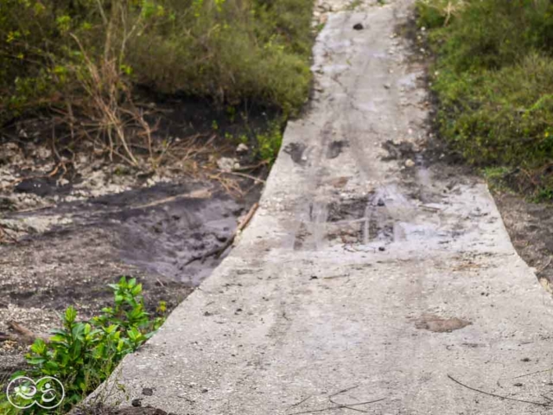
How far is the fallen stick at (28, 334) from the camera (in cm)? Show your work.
Edge pixels: (6, 323), (48, 339)
True size ≈ 36.4 cm
Size in the image = sqrt((48 - 6)^2 + (339 - 323)^2) = 45 px
Focal length ≈ 670 px
Depth = focal length * true size / size in the image = 670 * 36.4 / 45 = 542.0 cm
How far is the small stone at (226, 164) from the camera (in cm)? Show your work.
Edge pixels: (216, 164), (239, 164)
True size ≈ 34.7 cm
Size in the image = 239 - 216 = 23 px
Depth = focal length * true size / size in the image = 670 * 34.7 / 23 = 1010.8 cm
